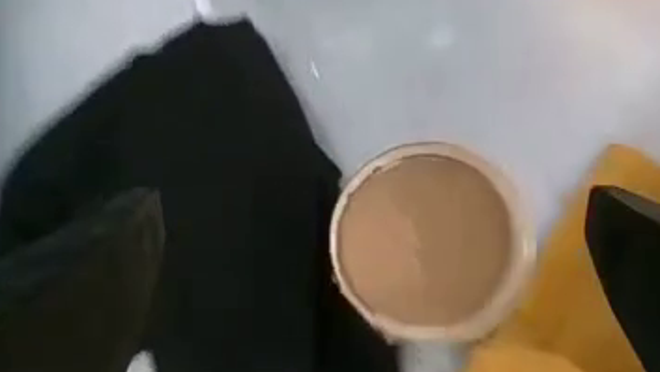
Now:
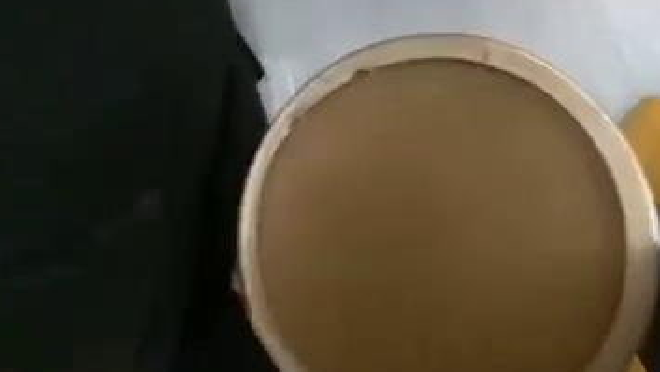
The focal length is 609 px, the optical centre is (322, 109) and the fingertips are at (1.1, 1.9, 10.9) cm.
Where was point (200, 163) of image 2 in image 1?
[309, 242]
